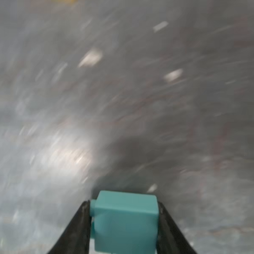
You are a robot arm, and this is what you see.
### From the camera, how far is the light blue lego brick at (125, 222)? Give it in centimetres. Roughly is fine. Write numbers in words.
eight centimetres

